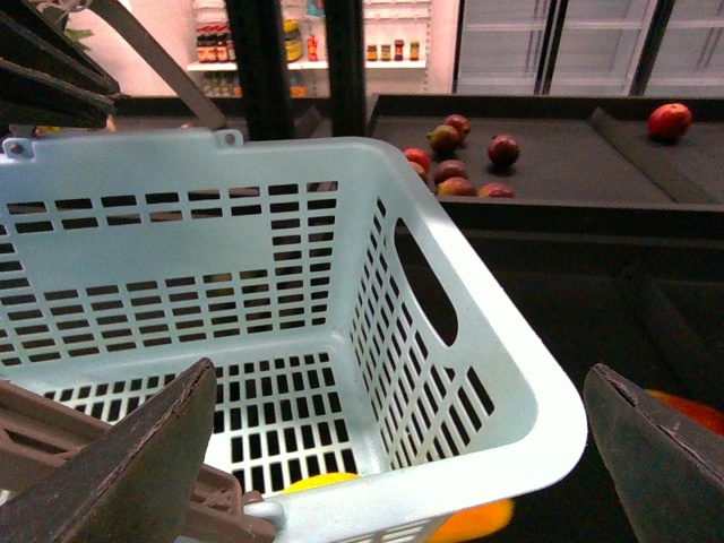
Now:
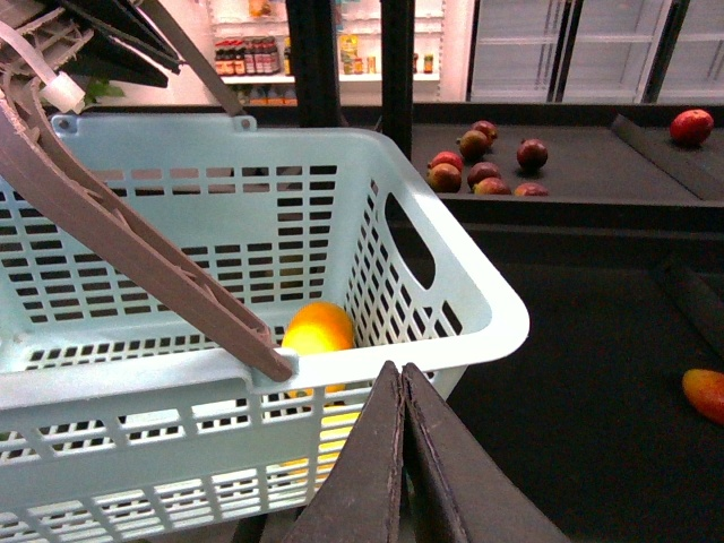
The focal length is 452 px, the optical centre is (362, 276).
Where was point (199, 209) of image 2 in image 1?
[182, 238]
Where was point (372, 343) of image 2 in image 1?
[383, 386]
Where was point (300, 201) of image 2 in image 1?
[297, 223]
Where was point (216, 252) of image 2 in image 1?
[205, 282]
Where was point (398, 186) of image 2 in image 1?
[409, 209]
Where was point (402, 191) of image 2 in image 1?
[413, 217]
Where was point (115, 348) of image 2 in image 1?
[98, 392]
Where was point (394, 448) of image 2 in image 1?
on the gripper
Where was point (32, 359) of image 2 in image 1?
hidden
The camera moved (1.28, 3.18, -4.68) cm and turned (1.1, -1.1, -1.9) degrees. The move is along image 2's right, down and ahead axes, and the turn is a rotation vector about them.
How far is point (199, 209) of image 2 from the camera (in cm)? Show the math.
Match in image 1: (182, 238)
Lens distortion: small
Corrected for the turn = (182, 238) rotated by (-1.1, 1.1, 1.9) degrees = (193, 241)
Disparity in y = 241 - 209 = 32 px
Pixels from centre = 241 - 276 = -35 px
Depth = (focal length * move down - pixels from centre * move ahead) / disparity = (452 * 3.18 - (-35) * (-4.68)) / 32 = (1437.36 - 163.8) / 32 = 1273.56 / 32 = 39.8 cm
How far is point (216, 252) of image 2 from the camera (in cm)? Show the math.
Match in image 1: (205, 282)
Lens distortion: small
Corrected for the turn = (205, 282) rotated by (-1.1, 1.1, 1.9) degrees = (214, 286)
Disparity in y = 286 - 252 = 34 px
Pixels from centre = 286 - 276 = 10 px
Depth = (focal length * move down - pixels from centre * move ahead) / disparity = (452 * 3.18 - 10 * (-4.68)) / 34 = (1437.36 - (-46.8)) / 34 = 1484.16 / 34 = 43.7 cm
